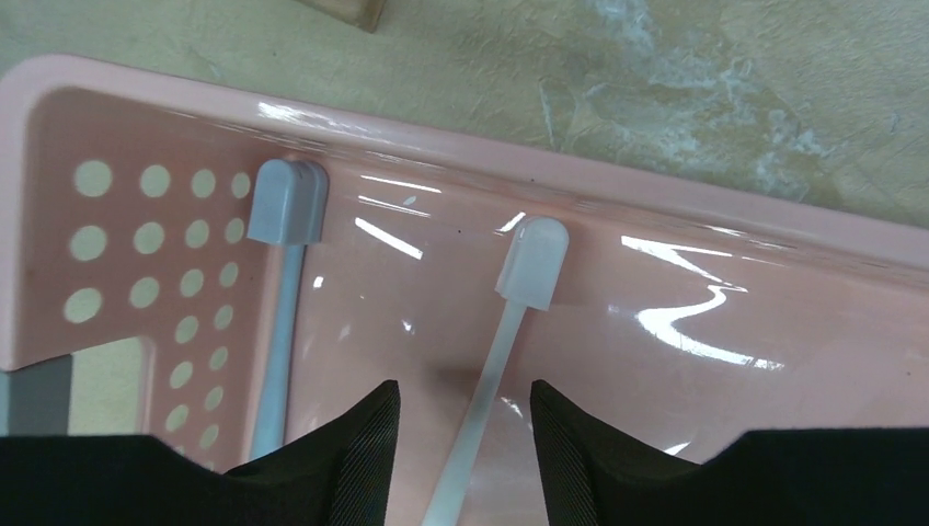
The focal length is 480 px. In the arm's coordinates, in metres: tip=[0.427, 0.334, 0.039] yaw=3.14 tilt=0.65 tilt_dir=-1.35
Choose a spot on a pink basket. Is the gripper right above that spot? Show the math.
Pink basket: at (730, 323)
Where the gripper would land: (475, 365)
Offset right in the picture ≈ 0.083 m
Offset up in the picture ≈ 0.018 m
Picture right, in the arm's axes = (cos(yaw), sin(yaw)) = (cos(3.14), sin(3.14)) = (-1.000, 0.002)
Picture up, in the arm's axes = (-sin(yaw), cos(yaw)) = (-0.002, -1.000)
Move = offset right × picture right + offset up × picture up = 0.083 × (-1.000, 0.002) + 0.018 × (-0.002, -1.000) = (-0.083, -0.018) m
New position = tip + move = (0.427, 0.334) + (-0.083, -0.018) = (0.344, 0.316) m
Length of the move = √((-0.083)² + (-0.018)²) = 0.085 m
Lined up (within 0.02 m)? 0.085 ≥ 0.02, so no
